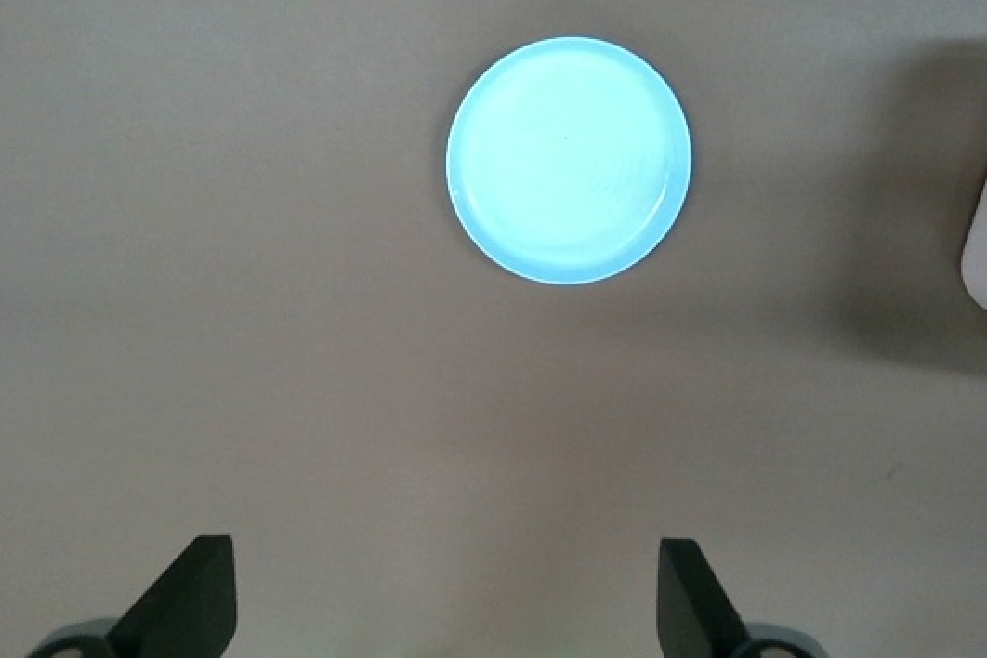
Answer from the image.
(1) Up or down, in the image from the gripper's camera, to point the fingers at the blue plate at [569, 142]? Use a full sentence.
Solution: Judging by the wrist camera, the tool tip reaches alignment with the blue plate at [569, 142] by moving up.
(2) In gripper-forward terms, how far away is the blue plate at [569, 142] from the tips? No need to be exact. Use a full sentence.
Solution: Moving straight along its axis, the tool tip reaches the level of the blue plate at [569, 142] after 404 mm.
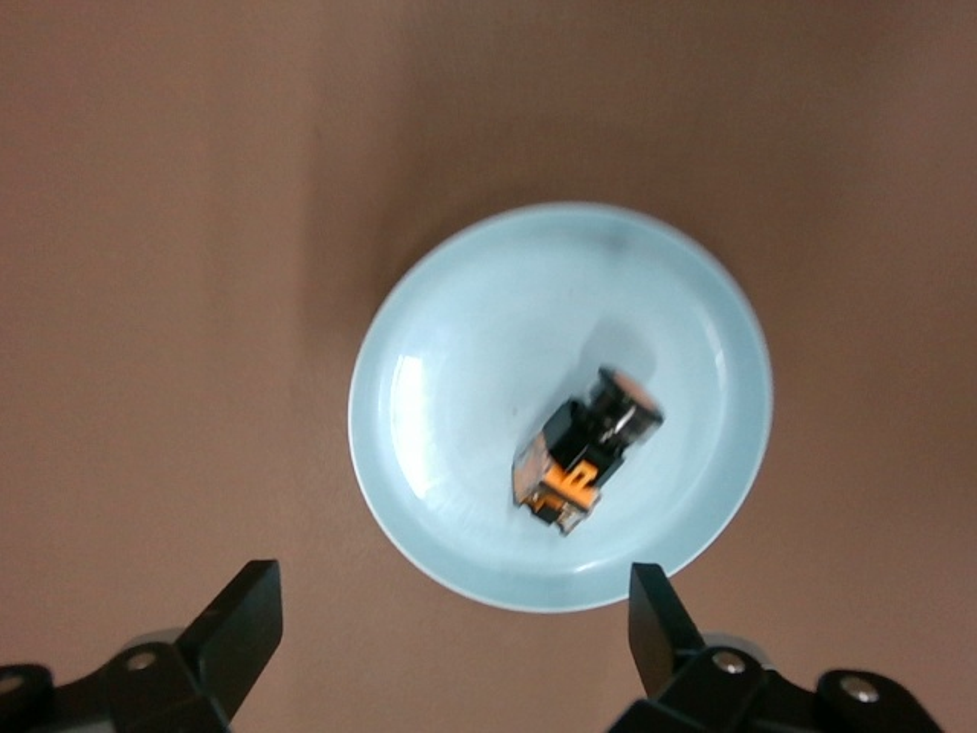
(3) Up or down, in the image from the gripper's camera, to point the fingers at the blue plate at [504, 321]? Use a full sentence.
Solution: Judging by the wrist camera, the tool tip reaches alignment with the blue plate at [504, 321] by moving up.
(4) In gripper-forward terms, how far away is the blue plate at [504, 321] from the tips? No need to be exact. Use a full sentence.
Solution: Moving straight along its axis, the tool tip reaches the level of the blue plate at [504, 321] after 99 mm.
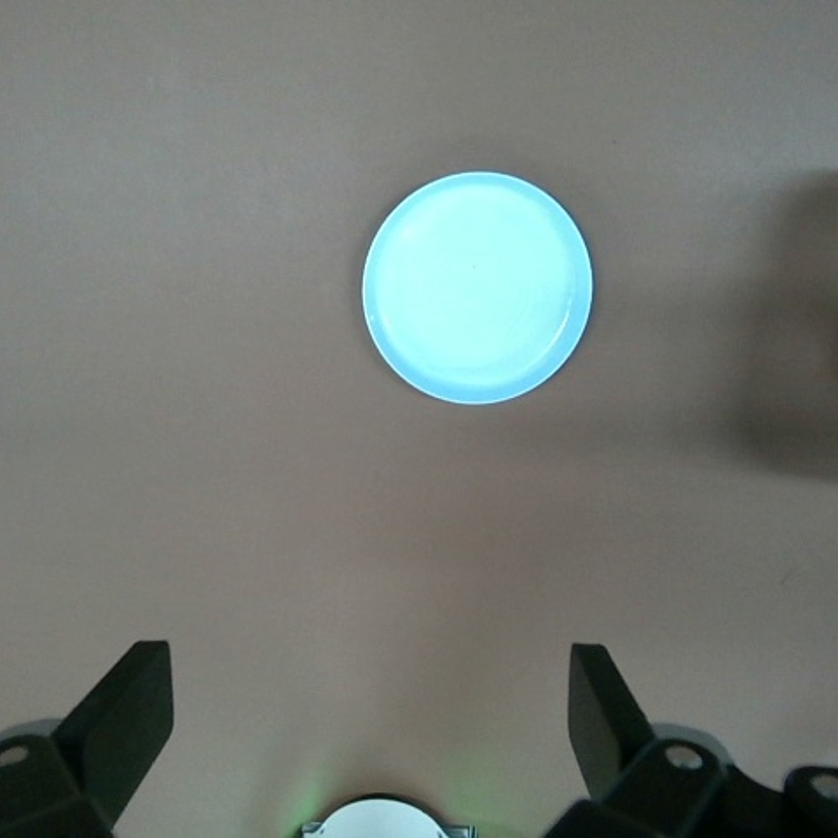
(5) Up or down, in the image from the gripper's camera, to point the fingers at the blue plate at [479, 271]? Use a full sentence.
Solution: Judging by the wrist camera, the tool tip reaches alignment with the blue plate at [479, 271] by moving up.
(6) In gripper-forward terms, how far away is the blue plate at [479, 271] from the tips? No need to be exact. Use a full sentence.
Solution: Moving straight along its axis, the tool tip reaches the level of the blue plate at [479, 271] after 405 mm.
